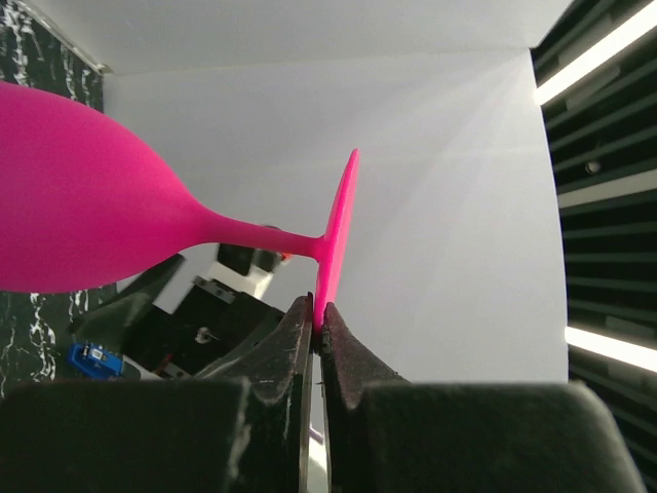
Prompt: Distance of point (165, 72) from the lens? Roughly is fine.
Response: 36 in

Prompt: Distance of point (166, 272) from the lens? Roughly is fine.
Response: 14 in

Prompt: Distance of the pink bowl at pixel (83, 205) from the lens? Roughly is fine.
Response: 5 in

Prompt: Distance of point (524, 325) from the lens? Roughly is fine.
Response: 33 in

